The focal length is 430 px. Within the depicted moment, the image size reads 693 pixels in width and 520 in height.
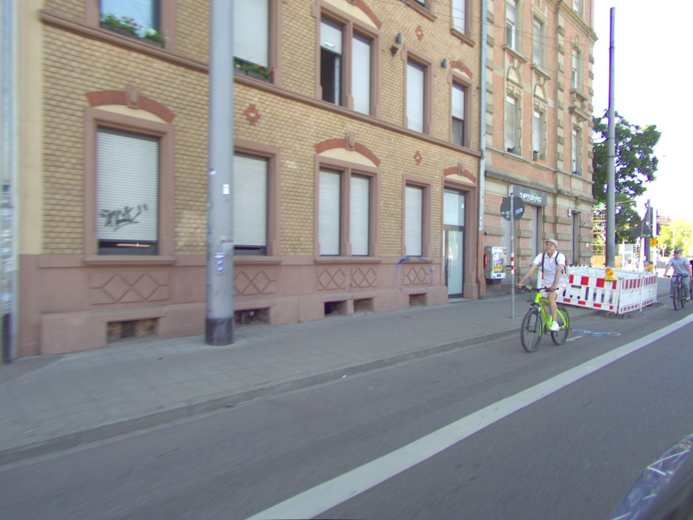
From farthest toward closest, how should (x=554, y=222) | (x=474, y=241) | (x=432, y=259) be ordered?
(x=554, y=222)
(x=474, y=241)
(x=432, y=259)

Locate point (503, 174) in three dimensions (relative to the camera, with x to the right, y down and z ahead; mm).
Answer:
(5248, -2781, 14868)

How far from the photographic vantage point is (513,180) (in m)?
15.6

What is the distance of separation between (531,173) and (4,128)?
16.3 m

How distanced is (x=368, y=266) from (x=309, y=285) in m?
1.90

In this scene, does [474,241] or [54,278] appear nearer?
[54,278]

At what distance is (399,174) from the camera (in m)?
11.3

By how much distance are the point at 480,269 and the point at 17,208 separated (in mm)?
12265

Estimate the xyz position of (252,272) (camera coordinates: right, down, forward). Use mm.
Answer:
(-1807, 230, 8129)

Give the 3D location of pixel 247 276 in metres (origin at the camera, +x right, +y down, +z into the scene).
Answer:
(-1.88, 0.30, 8.05)

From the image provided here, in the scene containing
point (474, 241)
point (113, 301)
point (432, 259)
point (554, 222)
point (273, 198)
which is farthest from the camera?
point (554, 222)

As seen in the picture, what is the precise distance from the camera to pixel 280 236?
8573mm

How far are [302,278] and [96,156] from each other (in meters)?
4.40

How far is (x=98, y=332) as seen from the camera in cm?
617

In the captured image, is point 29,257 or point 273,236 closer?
point 29,257

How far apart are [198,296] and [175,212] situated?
1445mm

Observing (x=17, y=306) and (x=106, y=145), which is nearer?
(x=17, y=306)

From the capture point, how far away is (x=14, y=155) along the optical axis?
5473mm

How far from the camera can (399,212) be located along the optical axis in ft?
36.9

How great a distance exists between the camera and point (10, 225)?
546 centimetres

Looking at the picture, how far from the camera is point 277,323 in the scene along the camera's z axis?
845 centimetres

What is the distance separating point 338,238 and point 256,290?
2.58 m

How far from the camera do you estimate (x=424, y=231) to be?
12.3 metres
